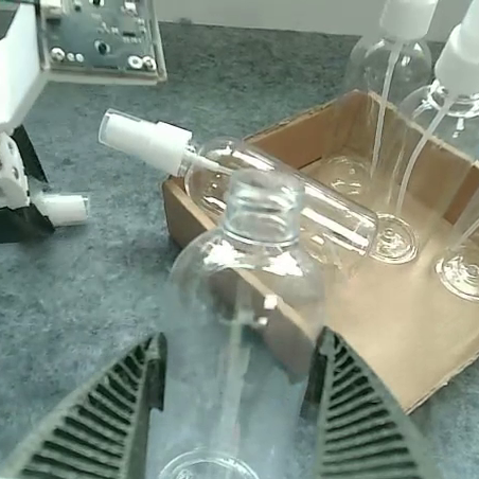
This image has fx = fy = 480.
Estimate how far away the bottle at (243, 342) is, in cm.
12.4
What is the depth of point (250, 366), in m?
0.121
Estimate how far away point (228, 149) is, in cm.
23.6
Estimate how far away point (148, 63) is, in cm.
15.4
